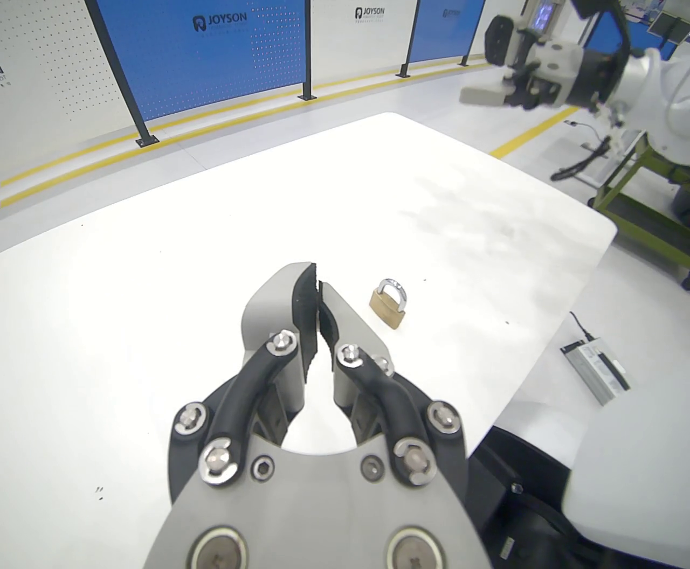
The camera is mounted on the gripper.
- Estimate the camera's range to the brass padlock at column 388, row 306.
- 291 millimeters
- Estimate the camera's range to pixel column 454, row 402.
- 258 millimeters
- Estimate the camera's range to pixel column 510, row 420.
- 509 millimeters
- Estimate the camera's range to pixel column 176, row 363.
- 275 millimeters
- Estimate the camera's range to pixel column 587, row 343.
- 891 millimeters
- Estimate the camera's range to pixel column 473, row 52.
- 3440 millimeters
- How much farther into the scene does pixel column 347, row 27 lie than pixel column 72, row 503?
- 1993 millimeters
